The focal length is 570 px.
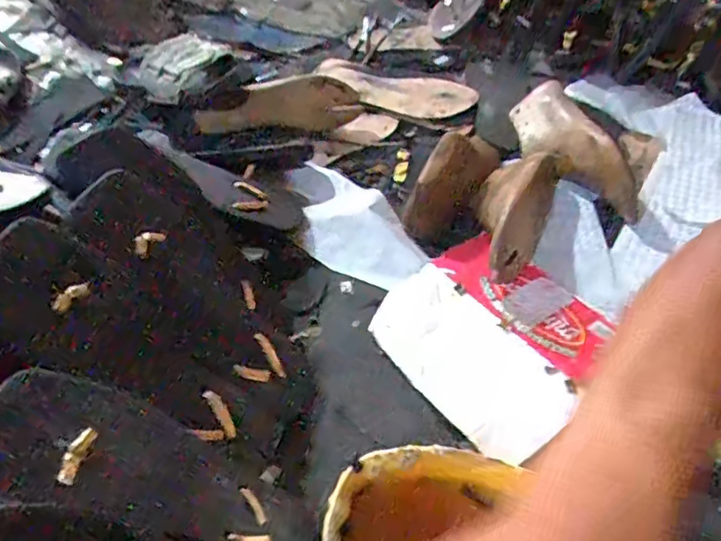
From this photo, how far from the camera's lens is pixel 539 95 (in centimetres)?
75.4

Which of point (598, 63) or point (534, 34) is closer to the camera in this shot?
point (598, 63)

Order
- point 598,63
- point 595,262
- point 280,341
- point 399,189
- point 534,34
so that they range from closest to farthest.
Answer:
point 280,341 < point 595,262 < point 399,189 < point 598,63 < point 534,34

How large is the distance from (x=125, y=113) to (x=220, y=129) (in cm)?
14.3

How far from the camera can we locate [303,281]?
0.616 meters

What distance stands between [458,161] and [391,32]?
399mm

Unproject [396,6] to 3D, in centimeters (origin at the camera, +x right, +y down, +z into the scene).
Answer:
(6.8, -50.3, 108.6)

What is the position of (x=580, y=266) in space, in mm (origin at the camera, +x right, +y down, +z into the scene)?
(258, -5, 669)

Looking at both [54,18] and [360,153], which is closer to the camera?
[360,153]

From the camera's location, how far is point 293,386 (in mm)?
532

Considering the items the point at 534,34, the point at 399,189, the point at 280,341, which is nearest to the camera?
the point at 280,341

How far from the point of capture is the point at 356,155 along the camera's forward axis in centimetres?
79.3

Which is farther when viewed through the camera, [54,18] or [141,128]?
[54,18]

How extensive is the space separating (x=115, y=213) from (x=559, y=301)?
1.454 ft

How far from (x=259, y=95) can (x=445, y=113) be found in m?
0.269

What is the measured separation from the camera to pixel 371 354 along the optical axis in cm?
57.5

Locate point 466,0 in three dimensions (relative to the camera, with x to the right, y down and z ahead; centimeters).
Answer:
(19.3, -49.2, 104.0)

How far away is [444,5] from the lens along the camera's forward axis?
0.972 meters

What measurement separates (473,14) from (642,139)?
1.529 ft

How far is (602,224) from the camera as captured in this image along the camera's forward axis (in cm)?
68.7

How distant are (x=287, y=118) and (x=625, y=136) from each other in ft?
1.517

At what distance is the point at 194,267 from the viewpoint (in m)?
0.540

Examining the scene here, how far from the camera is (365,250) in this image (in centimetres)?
65.5
